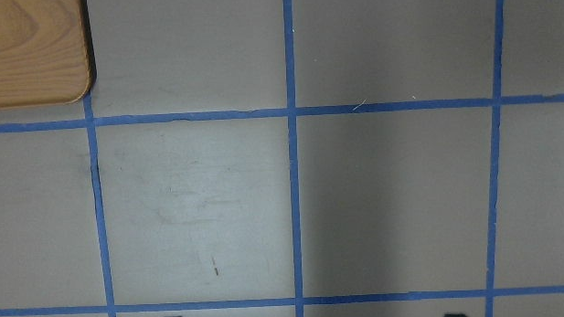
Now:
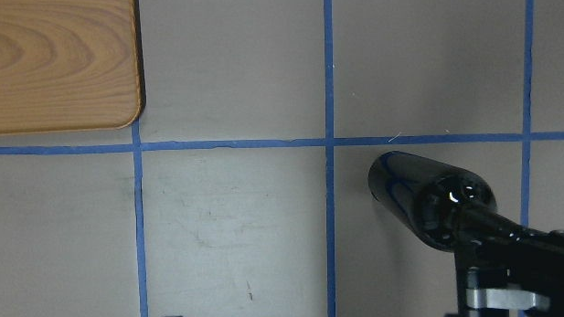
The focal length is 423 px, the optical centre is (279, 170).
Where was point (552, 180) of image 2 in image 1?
[522, 146]
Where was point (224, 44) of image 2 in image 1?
[176, 9]
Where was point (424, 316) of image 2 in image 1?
[393, 286]
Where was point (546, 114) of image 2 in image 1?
[517, 77]
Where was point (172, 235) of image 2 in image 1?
[132, 212]
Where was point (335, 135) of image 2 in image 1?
[298, 105]
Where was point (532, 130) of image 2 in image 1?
[502, 94]
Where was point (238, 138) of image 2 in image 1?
[195, 110]
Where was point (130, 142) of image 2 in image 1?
[82, 117]
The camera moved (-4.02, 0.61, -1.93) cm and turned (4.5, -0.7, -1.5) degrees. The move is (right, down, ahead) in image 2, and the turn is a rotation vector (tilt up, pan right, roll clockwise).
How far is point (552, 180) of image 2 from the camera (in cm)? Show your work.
Same point in image 1: (522, 146)
Lens distortion: small
Without the rotation = (522, 146) rotated by (-4.5, 0.7, 1.5) degrees = (529, 186)
Shift in x = 529 − 552 = -23 px
Pixels from centre = 529 − 279 = 250 px
Depth = (focal length × move right − pixels from centre × move ahead) / shift = (423 × (-4.02) − 250 × (-1.93)) / (-23) = (-1700.46 − (-482.5)) / (-23) = -1217.96 / (-23) = 53.0 cm
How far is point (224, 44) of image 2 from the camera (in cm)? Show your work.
Same point in image 1: (176, 9)
Lens distortion: small
Without the rotation = (176, 9) rotated by (-4.5, 0.7, 1.5) degrees = (188, 44)
Shift in x = 188 − 224 = -36 px
Pixels from centre = 188 − 279 = -91 px
Depth = (focal length × move right − pixels from centre × move ahead) / shift = (423 × (-4.02) − (-91) × (-1.93)) / (-36) = (-1700.46 − 175.63) / (-36) = -1876.09 / (-36) = 52.1 cm
